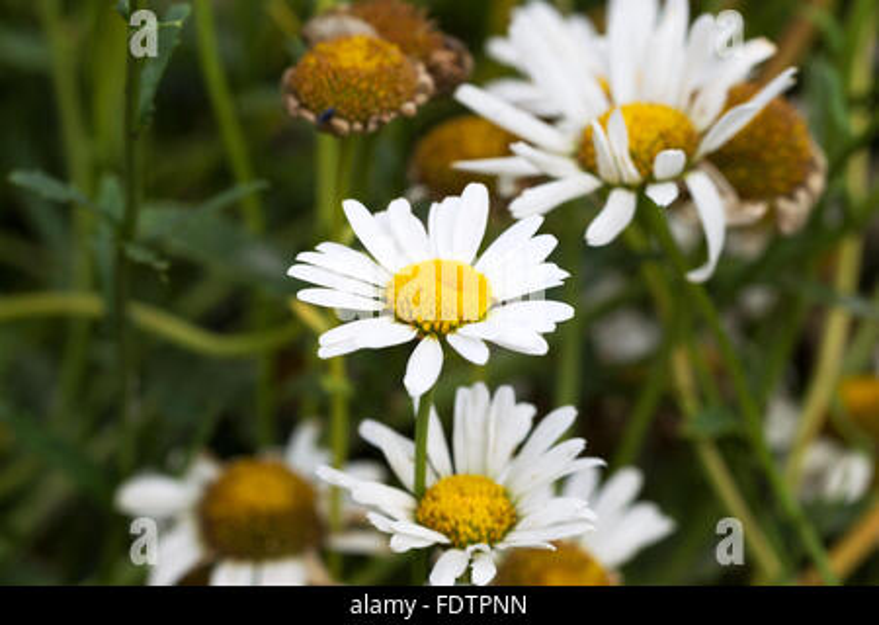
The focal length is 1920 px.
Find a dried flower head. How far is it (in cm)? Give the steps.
Pixel: (770, 165)
Endpoints: (754, 84), (784, 233)
Size in the image = sqrt((784 - 754)**2 + (233 - 84)**2) = 152 px
Real size ~ 2.6 cm
Depth = focal length * real size / size in the image = 1920 * 2.6 / 152 = 32.8 cm
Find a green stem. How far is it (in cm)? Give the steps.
Pixel: (842, 274)
Endpoints: (795, 485), (874, 8)
Size in the image = sqrt((874 - 795)**2 + (485 - 8)**2) = 483 px
Real size ~ 10.2 cm
Depth = focal length * real size / size in the image = 1920 * 10.2 / 483 = 40.5 cm
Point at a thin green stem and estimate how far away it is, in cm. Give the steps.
Pixel: (743, 393)
Endpoints: (653, 206), (829, 581)
Size in the image = sqrt((829 - 653)**2 + (581 - 206)**2) = 414 px
Real size ~ 7.1 cm
Depth = focal length * real size / size in the image = 1920 * 7.1 / 414 = 32.9 cm
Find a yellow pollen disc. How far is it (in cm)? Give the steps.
Pixel: (354, 79)
Endpoints: (290, 79), (417, 79)
Size in the image = 417 - 290 = 127 px
Real size ~ 2.0 cm
Depth = focal length * real size / size in the image = 1920 * 2.0 / 127 = 30.2 cm
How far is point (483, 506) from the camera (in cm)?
28.1
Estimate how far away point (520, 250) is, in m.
0.282
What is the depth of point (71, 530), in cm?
40.1
